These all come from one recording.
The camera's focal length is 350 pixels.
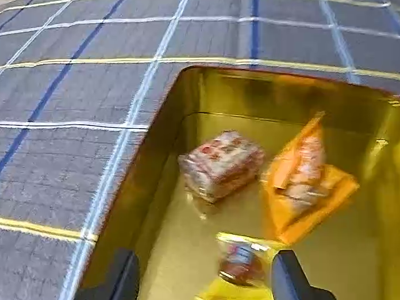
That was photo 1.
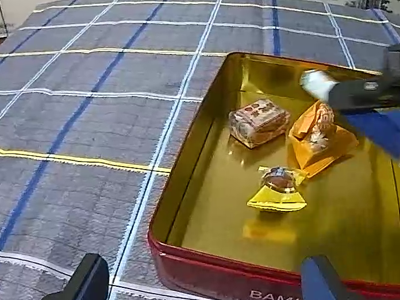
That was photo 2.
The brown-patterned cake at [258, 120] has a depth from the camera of 0.30 metres.
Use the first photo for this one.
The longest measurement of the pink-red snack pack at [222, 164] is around 0.06 metres.
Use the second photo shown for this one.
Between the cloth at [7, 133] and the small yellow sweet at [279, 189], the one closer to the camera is the small yellow sweet.
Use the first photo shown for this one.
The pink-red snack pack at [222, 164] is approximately 0.04 metres in width.
